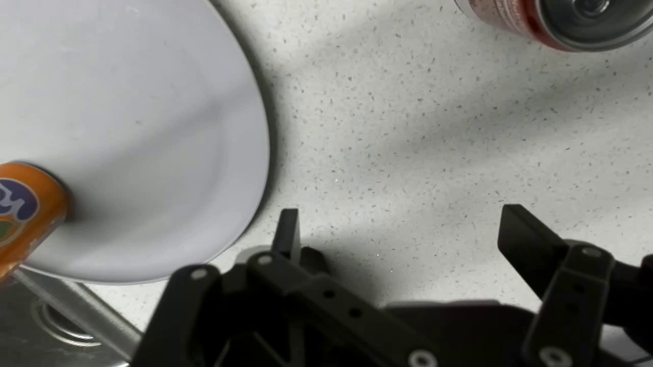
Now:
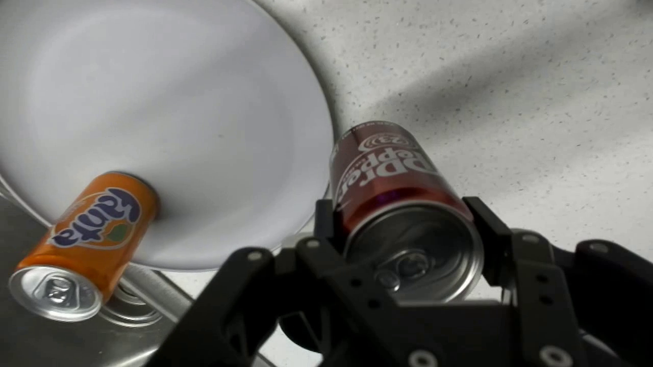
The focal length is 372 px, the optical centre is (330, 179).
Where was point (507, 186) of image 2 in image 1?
[483, 196]
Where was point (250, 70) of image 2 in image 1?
[167, 42]
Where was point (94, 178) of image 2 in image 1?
out of view
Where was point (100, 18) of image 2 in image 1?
out of view
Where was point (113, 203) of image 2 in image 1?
[1, 195]
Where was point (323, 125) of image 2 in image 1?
[255, 112]
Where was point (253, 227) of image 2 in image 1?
[184, 234]
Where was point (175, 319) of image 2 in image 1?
[105, 340]
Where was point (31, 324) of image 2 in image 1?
out of view
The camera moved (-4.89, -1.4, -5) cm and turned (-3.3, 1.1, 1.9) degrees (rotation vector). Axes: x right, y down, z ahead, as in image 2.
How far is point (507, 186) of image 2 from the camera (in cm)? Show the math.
Match in image 1: (483, 196)
Lens distortion: small
With the camera's turn undone = (483, 196) rotated by (3.3, -1.1, -1.9) degrees = (475, 170)
Shift in x = 475 - 507 = -32 px
Pixels from centre = 475 - 330 = 145 px
Depth = (focal length × move right - pixels from centre × move ahead) / shift = (372 × (-4.89) - 145 × (-5)) / (-32) = (-1819.08 - (-725)) / (-32) = -1094.08 / (-32) = 34.2 cm
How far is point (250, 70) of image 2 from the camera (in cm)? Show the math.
Match in image 1: (167, 42)
Lens distortion: small
With the camera's turn undone = (167, 42) rotated by (3.3, -1.1, -1.9) degrees = (150, 22)
Shift in x = 150 - 250 = -100 px
Pixels from centre = 150 - 330 = -180 px
Depth = (focal length × move right - pixels from centre × move ahead) / shift = (372 × (-4.89) - (-180) × (-5)) / (-100) = (-1819.08 - 900) / (-100) = -2719.08 / (-100) = 27.2 cm
